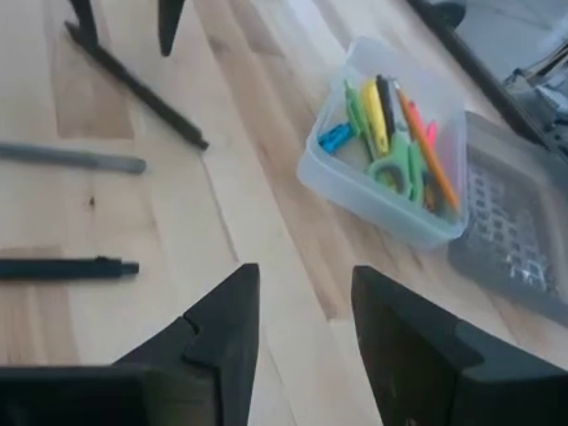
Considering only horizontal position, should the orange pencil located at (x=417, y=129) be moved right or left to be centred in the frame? left
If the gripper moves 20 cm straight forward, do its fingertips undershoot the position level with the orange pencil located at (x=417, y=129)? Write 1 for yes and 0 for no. 1
